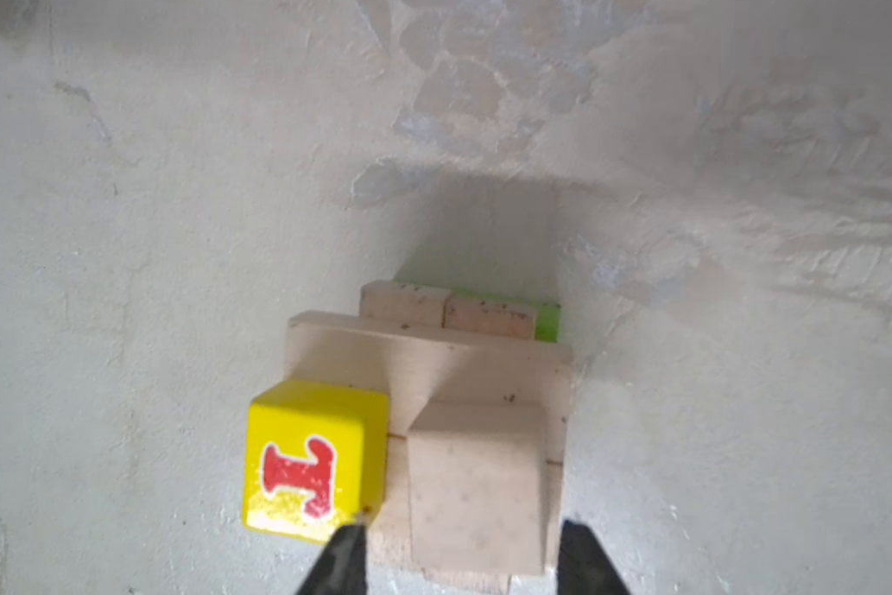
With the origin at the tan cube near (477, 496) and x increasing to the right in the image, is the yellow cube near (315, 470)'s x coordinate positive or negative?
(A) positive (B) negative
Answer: B
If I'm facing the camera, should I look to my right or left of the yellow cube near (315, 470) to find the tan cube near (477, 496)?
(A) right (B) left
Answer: B
